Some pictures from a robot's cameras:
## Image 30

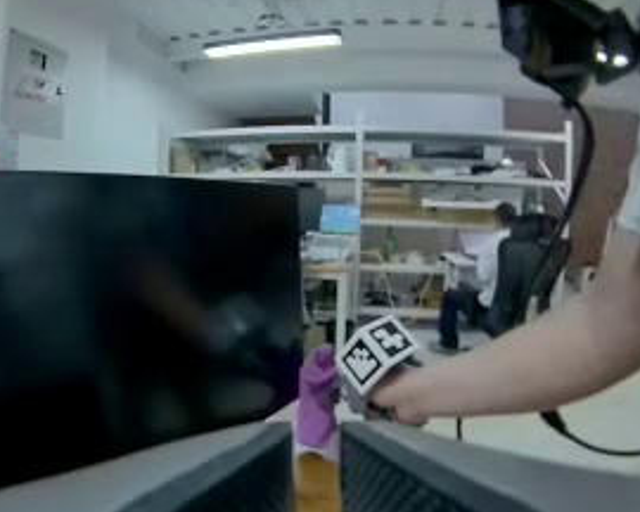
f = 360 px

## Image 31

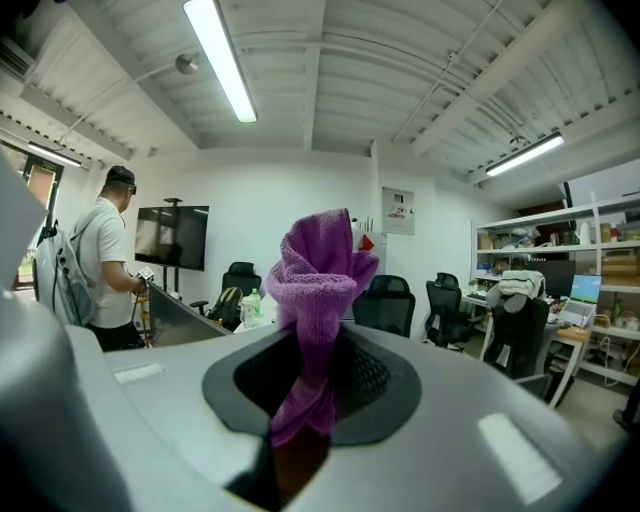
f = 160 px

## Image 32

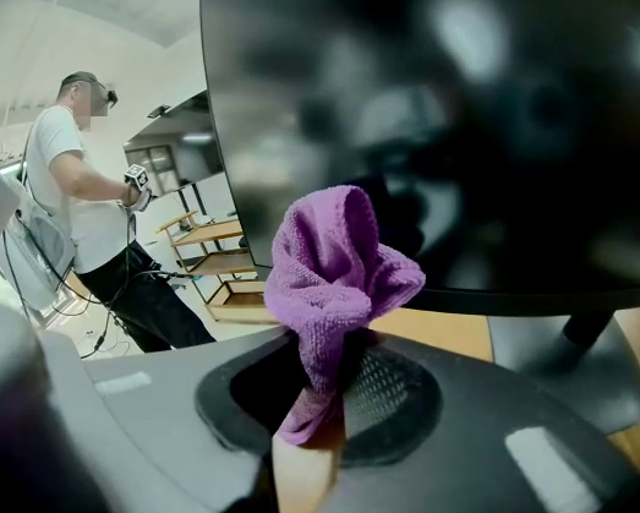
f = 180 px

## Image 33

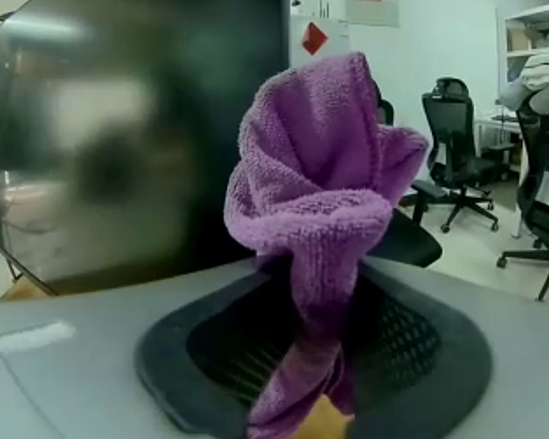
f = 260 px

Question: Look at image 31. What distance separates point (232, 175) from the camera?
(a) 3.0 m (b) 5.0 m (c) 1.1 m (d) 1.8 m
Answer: d

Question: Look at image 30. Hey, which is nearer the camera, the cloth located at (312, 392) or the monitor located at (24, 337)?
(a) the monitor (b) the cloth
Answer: a

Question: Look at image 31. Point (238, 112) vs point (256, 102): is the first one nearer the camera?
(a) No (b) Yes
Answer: b

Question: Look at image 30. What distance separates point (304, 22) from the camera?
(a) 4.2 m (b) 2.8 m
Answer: b

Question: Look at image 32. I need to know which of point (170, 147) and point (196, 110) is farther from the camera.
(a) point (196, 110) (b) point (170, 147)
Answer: b

